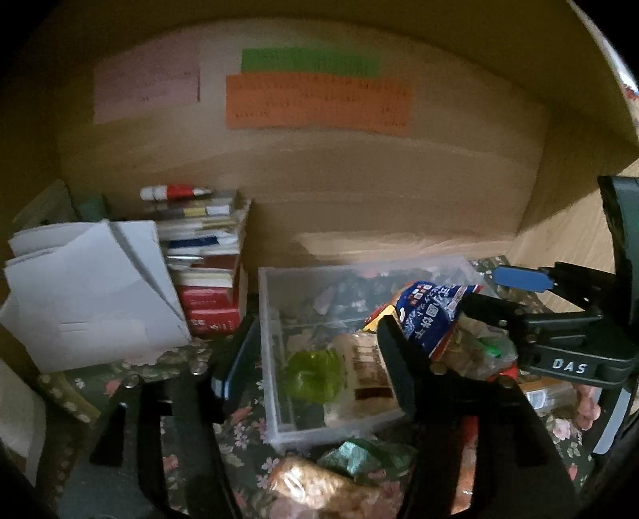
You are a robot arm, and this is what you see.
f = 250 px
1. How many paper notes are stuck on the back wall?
There are three paper notes on the back wall.
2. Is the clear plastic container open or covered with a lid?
The clear plastic container is open at the top.
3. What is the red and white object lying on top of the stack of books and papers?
It looks like a marker pen.
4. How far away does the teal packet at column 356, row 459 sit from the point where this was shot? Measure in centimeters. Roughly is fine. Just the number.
12
